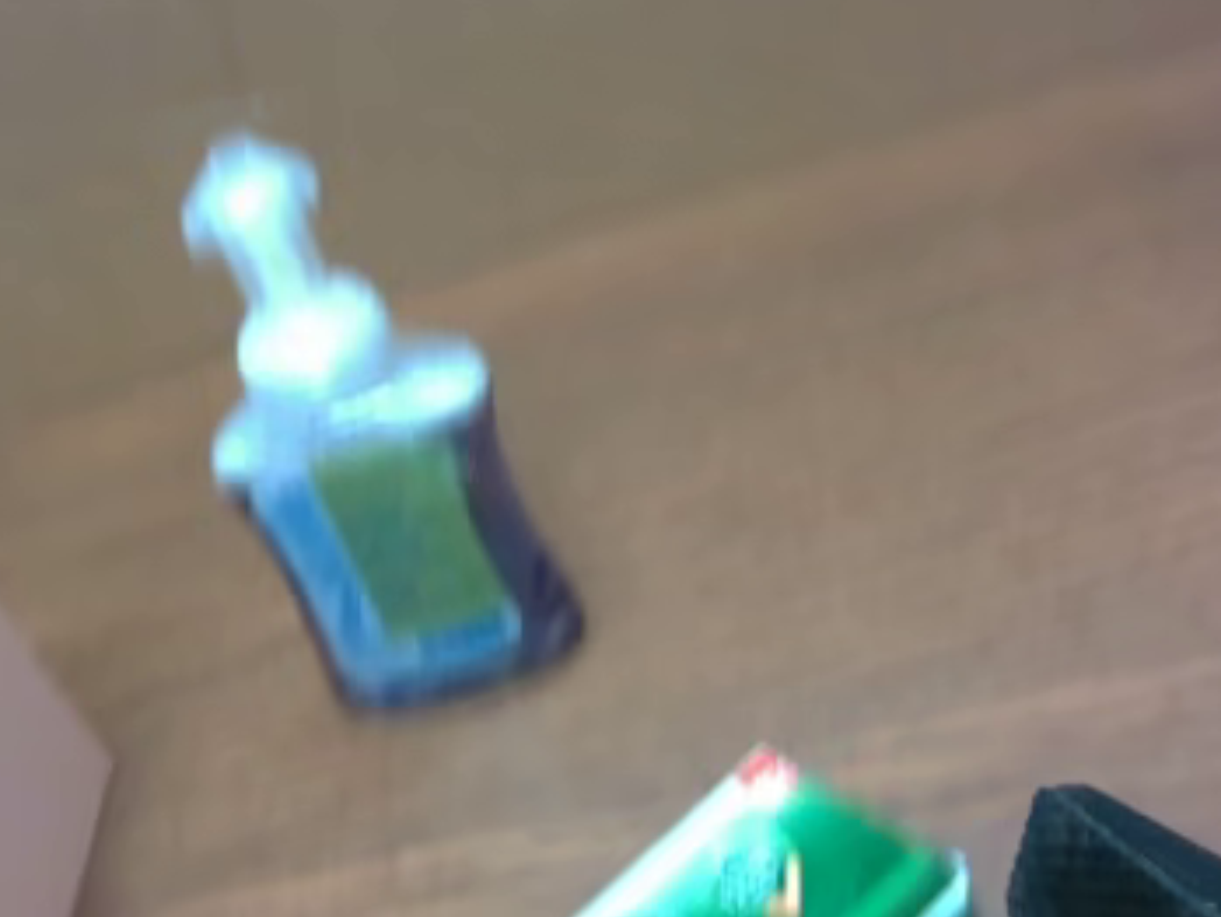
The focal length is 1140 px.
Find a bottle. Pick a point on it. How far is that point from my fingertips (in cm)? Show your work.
Where the fingertips would meet: pixel (456, 853), depth ~ 9.5 cm
Bottle: pixel (355, 446), depth ~ 30.1 cm
Forward = object depth - fingertip depth = 30.1 - 9.5 = 20.6 cm
Right of the fingertips ~ -2.7 cm
Down from the fingertips ~ -3.2 cm
Distance = sqrt(forward**2 + right**2 + down**2) = sqrt(20.6**2 + (-2.7)**2 + (-3.2)**2) = 21.0 cm
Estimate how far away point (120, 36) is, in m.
0.548
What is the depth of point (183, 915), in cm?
31.3
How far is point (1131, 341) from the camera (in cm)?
38.0
